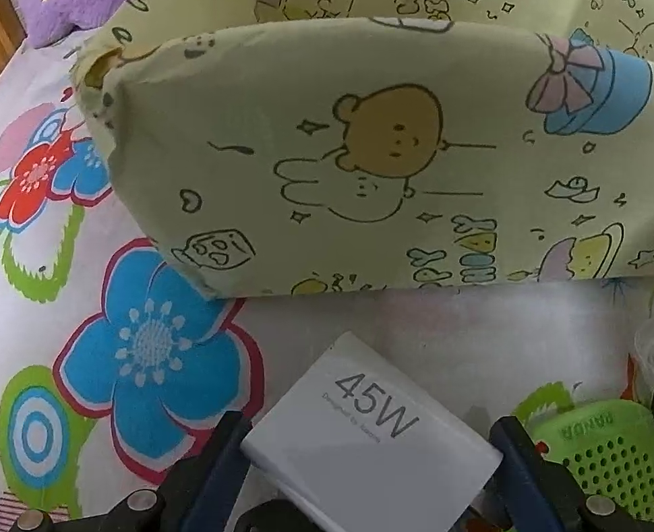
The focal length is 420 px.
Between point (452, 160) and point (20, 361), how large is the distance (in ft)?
0.596

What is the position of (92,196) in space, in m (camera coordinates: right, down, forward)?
(-0.118, -0.037, 0.183)

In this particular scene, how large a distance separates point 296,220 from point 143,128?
44 mm

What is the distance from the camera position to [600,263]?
123mm

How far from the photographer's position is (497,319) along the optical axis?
138 mm

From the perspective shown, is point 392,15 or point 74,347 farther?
point 392,15

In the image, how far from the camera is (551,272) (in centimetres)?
12.8

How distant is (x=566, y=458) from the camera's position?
104mm

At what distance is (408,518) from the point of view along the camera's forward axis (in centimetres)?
8.6

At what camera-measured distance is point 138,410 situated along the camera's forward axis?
0.130 meters

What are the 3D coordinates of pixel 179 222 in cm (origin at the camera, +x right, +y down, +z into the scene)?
(-3.7, -1.1, 9.9)

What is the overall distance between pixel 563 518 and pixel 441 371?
0.239 feet

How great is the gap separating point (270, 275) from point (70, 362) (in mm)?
94

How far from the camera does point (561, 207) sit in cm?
9.4

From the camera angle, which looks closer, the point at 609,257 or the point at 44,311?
the point at 609,257

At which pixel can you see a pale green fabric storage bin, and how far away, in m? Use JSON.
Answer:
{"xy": [430, 162], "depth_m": 0.081}

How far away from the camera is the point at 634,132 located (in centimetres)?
6.8

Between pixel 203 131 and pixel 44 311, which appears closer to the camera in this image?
pixel 203 131
